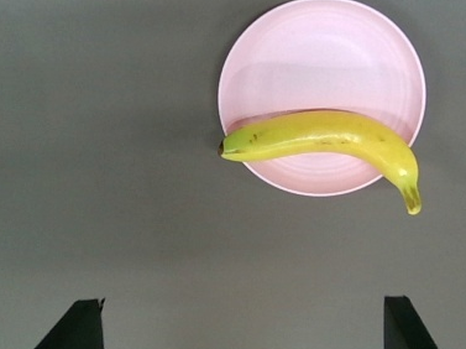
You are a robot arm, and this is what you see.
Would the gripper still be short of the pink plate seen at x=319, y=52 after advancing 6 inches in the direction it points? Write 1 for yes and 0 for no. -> 1
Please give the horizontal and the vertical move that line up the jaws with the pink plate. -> Roughly 2.2 inches to the right and 4.0 inches up.
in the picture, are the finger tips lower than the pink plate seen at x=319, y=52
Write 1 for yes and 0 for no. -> 1.
